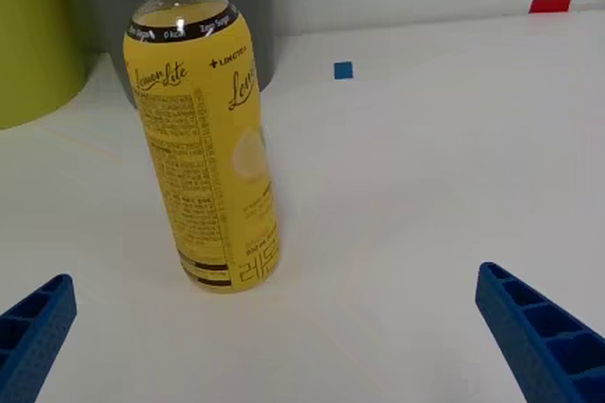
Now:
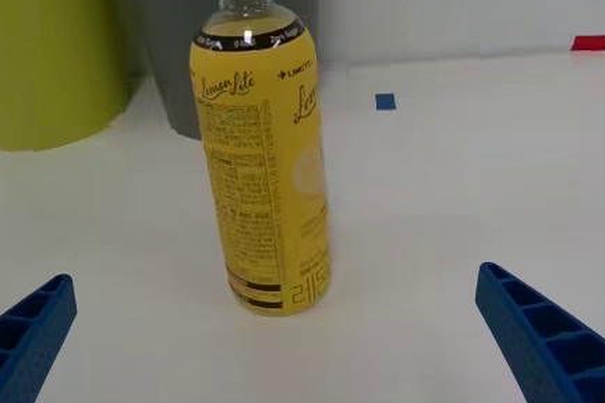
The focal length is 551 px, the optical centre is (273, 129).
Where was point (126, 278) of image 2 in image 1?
[81, 260]
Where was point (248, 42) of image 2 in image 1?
[180, 31]
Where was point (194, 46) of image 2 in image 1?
[126, 37]
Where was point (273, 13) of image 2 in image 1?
[205, 0]
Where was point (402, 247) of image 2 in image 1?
[351, 220]
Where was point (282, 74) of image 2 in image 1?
[213, 63]
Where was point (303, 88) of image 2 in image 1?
[237, 75]
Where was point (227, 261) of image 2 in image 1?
[176, 243]
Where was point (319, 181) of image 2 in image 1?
[261, 164]
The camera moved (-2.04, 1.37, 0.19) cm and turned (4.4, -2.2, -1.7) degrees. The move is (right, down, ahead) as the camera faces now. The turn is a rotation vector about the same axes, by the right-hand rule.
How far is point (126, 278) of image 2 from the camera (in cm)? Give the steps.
In image 1: (81, 260)
Lens distortion: small
Corrected for the turn = (81, 260) rotated by (-4.4, 2.2, 1.7) degrees = (96, 298)
Disparity in x = 96 - 126 = -30 px
Pixels from centre = 96 - 273 = -177 px
Depth = (focal length * move right - pixels from centre * move ahead) / disparity = (551 * (-2.04) - (-177) * 0.19) / (-30) = (-1124.04 - (-33.63)) / (-30) = -1090.41 / (-30) = 36.3 cm
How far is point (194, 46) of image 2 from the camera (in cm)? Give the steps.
In image 1: (126, 37)
Lens distortion: small
Corrected for the turn = (126, 37) rotated by (-4.4, 2.2, 1.7) degrees = (152, 77)
Disparity in x = 152 - 194 = -42 px
Pixels from centre = 152 - 273 = -121 px
Depth = (focal length * move right - pixels from centre * move ahead) / disparity = (551 * (-2.04) - (-121) * 0.19) / (-42) = (-1124.04 - (-22.99)) / (-42) = -1101.05 / (-42) = 26.2 cm
